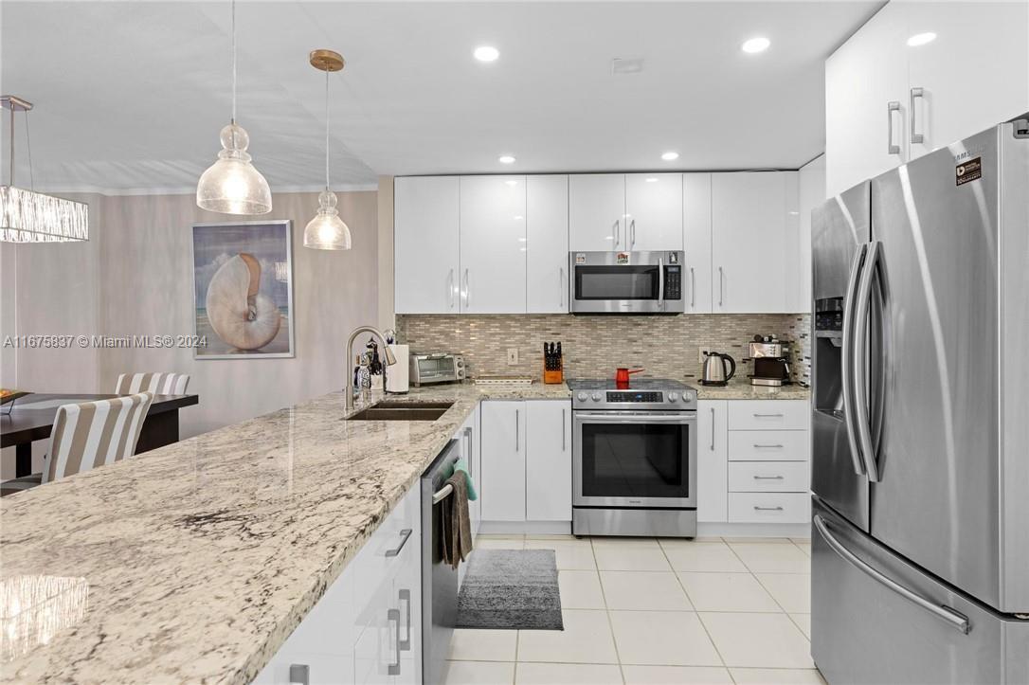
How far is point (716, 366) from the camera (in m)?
3.770
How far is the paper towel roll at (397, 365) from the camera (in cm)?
347.3
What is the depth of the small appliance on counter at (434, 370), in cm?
385.9
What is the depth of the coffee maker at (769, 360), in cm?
379.9
